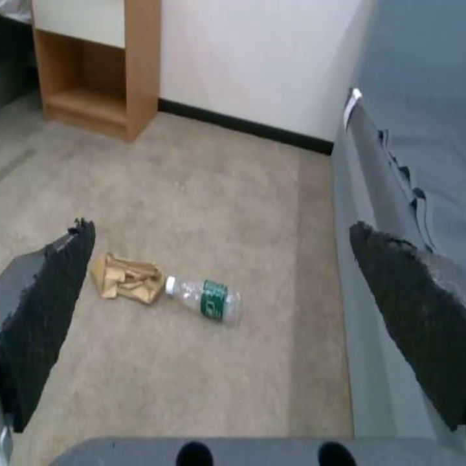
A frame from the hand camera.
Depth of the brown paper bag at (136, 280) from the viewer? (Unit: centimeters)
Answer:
It's roughly 76 centimeters from the lens.
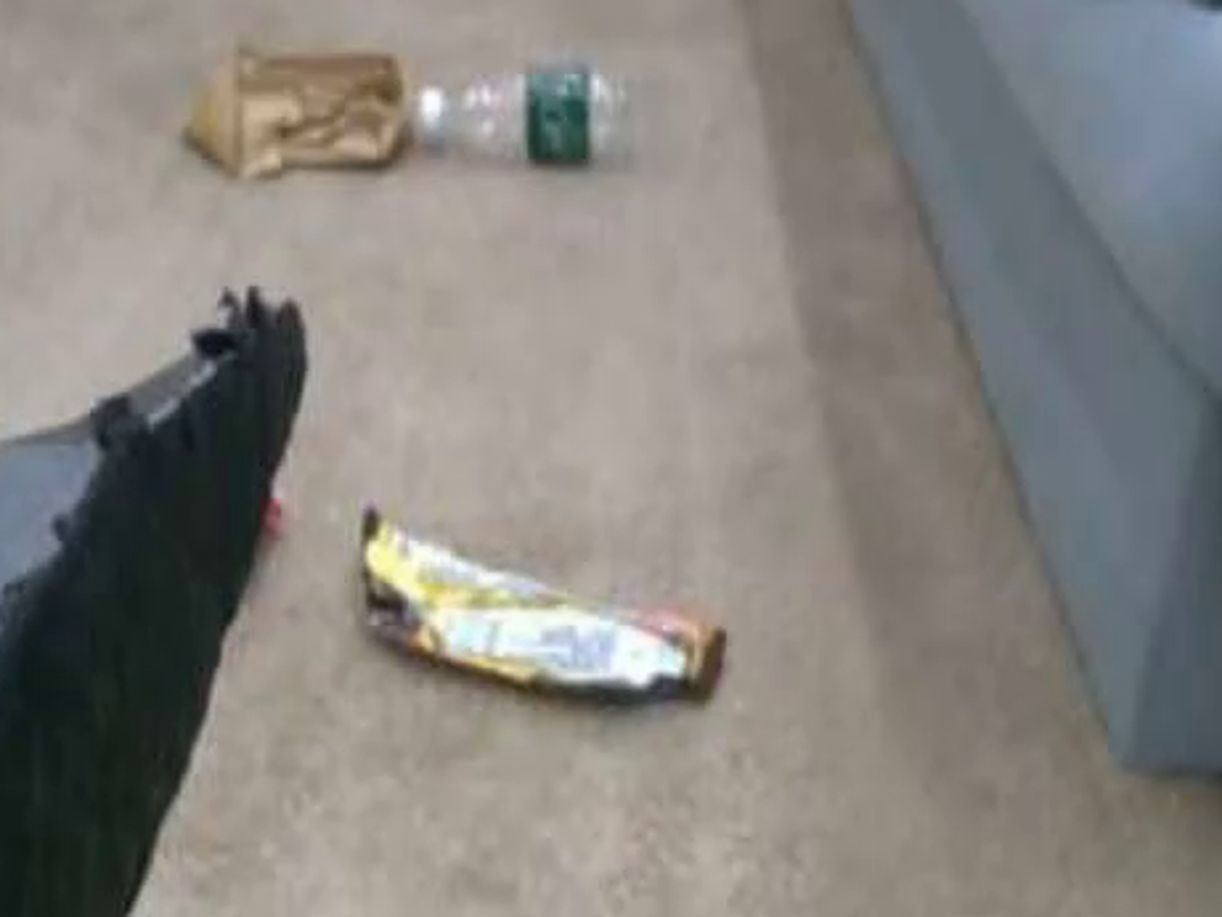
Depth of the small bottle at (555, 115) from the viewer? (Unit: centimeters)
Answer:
It's roughly 110 centimeters from the lens.
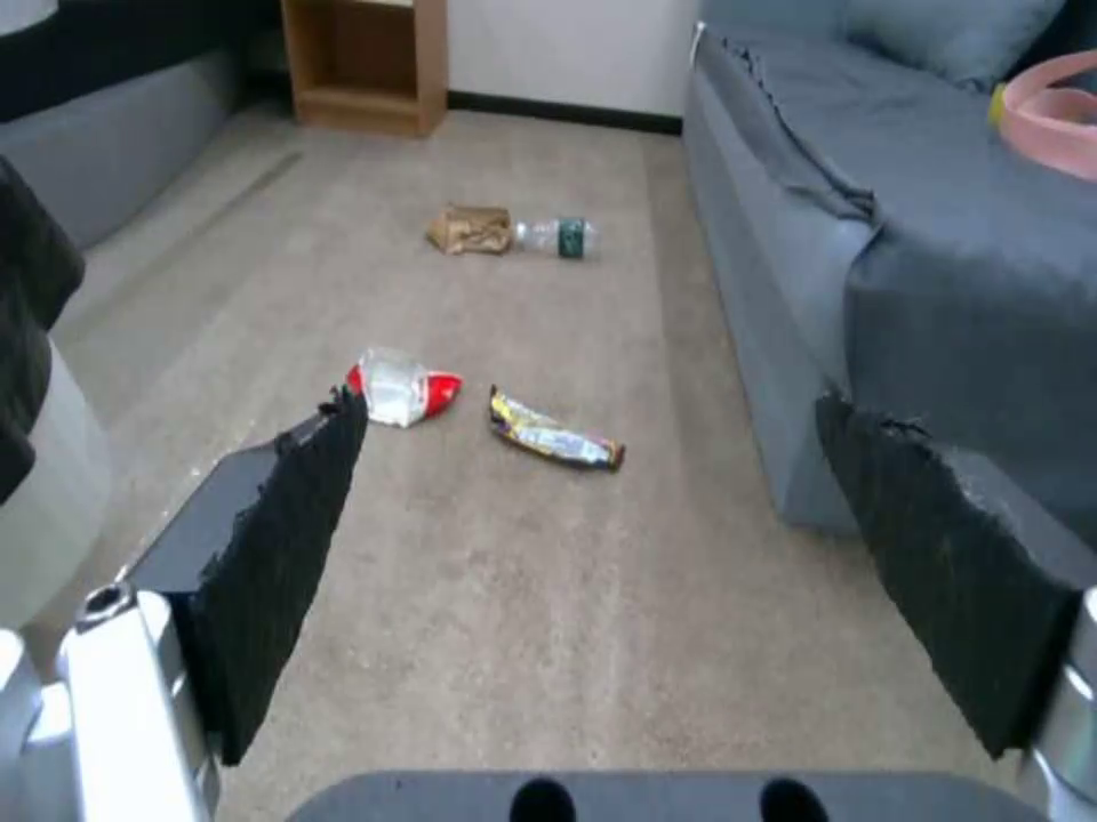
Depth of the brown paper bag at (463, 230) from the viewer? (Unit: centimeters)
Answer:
It's roughly 117 centimeters from the lens.
